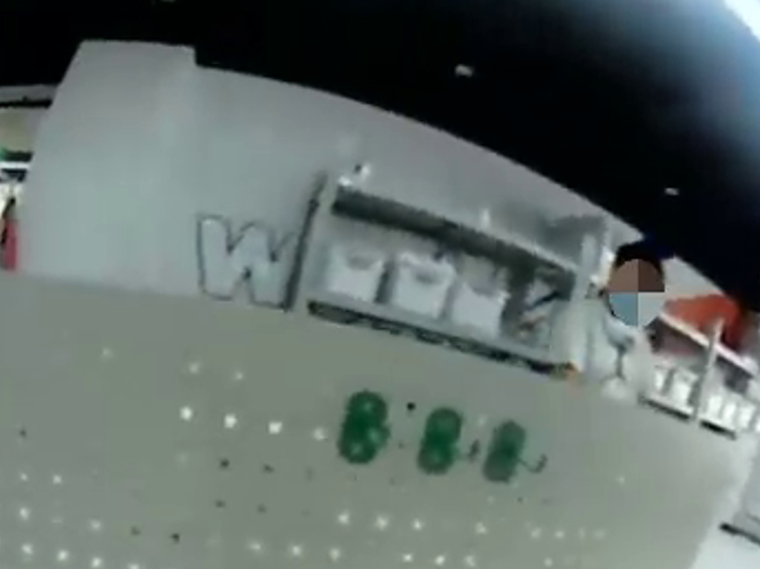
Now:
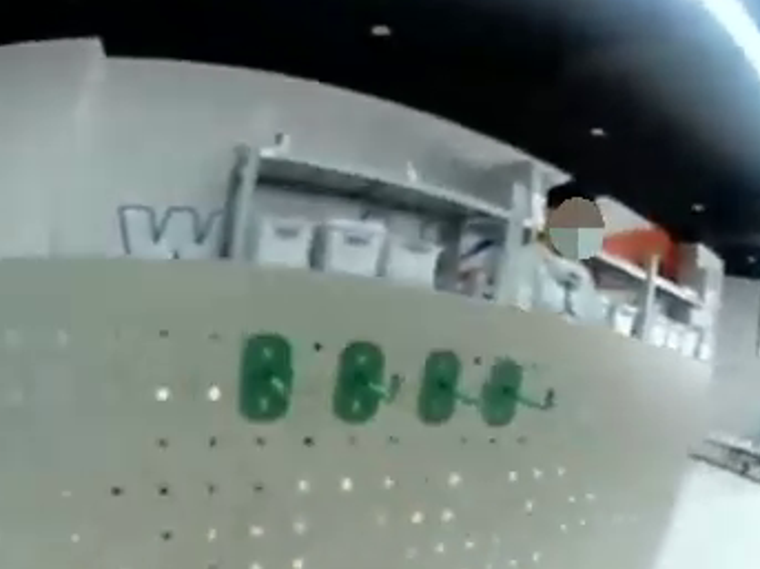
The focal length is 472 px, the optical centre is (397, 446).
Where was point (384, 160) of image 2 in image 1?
[460, 201]
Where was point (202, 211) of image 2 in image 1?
[278, 231]
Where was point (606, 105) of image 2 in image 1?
[681, 164]
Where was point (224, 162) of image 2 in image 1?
[303, 186]
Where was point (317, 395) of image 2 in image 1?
[331, 434]
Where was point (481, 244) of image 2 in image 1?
[548, 295]
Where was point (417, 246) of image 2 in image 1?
[485, 291]
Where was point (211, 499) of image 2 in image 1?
[224, 513]
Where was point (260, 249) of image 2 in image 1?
[329, 278]
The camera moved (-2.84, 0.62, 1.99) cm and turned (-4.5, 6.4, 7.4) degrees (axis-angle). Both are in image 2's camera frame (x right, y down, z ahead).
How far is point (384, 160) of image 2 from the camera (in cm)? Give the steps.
Same point in image 1: (460, 201)
Lens distortion: too large to triangulate
Depth by eye ≈ 258.2 cm
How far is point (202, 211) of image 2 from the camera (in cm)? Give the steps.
Same point in image 1: (278, 231)
Lens distortion: too large to triangulate
Depth by eye ≈ 222.2 cm
